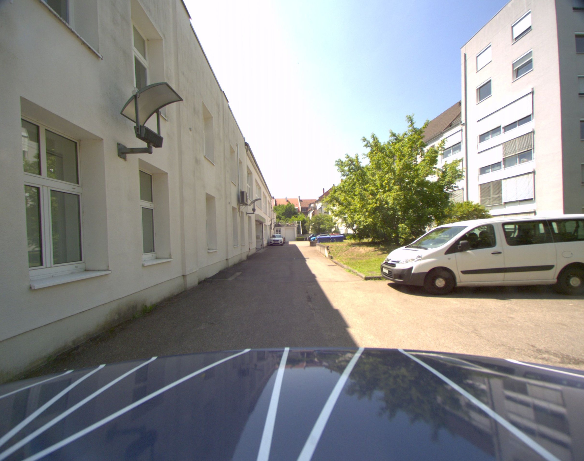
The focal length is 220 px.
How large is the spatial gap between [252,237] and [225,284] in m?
11.7

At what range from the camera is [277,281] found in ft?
26.7

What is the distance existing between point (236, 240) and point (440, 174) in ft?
38.2

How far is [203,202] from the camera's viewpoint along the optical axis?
812 centimetres

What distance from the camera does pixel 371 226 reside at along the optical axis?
13494 millimetres

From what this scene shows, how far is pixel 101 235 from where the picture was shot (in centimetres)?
365

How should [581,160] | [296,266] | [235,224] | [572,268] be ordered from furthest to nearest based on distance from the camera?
1. [581,160]
2. [235,224]
3. [296,266]
4. [572,268]

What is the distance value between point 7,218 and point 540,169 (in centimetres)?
2671

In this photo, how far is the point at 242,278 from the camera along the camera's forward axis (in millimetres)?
8860

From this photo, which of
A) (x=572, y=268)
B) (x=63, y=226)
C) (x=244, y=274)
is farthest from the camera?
(x=244, y=274)

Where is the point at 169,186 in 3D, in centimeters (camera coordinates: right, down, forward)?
(-330, -116, 587)

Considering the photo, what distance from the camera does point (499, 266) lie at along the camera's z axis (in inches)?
209

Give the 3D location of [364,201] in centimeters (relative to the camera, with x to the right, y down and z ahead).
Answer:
(421, -167, 1307)

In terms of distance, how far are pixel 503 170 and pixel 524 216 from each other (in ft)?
14.5

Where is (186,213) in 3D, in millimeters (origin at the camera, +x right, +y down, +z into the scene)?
(-3174, -514, 6561)

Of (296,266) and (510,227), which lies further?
(296,266)

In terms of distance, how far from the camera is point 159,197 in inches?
221

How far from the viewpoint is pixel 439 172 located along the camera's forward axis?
11.7m

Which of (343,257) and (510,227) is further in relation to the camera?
(343,257)

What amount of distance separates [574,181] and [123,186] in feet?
84.8

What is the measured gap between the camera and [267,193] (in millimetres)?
33252

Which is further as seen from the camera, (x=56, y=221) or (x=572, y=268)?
(x=572, y=268)

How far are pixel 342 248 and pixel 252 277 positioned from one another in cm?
794
